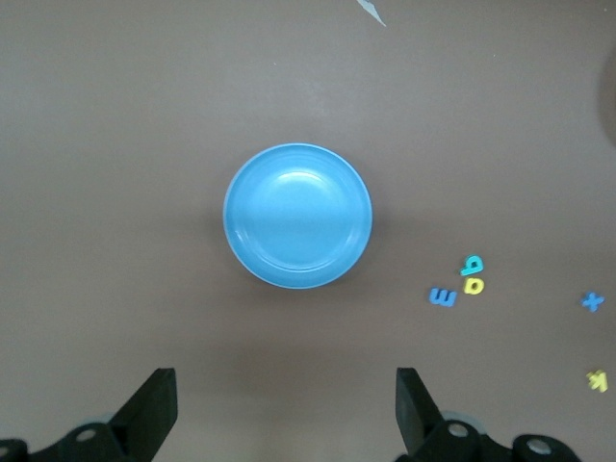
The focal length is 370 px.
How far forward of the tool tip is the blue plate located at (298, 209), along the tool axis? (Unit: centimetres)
35.7 cm
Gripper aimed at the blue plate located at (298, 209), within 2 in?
no
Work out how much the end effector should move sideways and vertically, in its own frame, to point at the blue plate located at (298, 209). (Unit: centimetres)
left: 0.7 cm, then up: 6.7 cm
